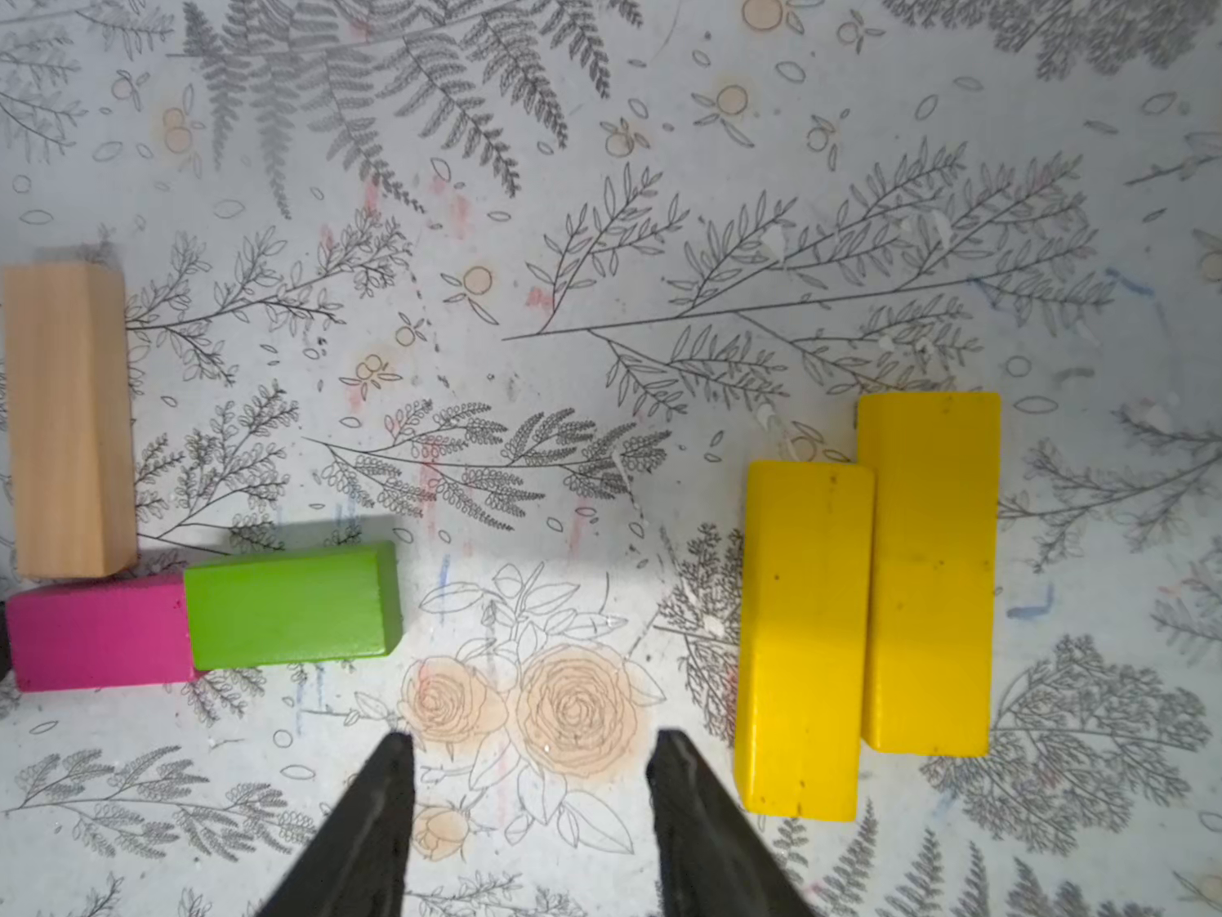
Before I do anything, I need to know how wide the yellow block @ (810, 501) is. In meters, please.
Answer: 0.032 meters
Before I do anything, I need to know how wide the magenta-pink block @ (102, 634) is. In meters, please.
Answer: 0.029 meters
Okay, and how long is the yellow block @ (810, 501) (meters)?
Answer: 0.091 meters
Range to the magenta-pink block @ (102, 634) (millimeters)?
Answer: 167 millimeters
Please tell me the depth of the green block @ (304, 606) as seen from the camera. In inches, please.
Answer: 6.4 inches
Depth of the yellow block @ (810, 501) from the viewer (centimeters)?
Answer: 14.8 centimeters
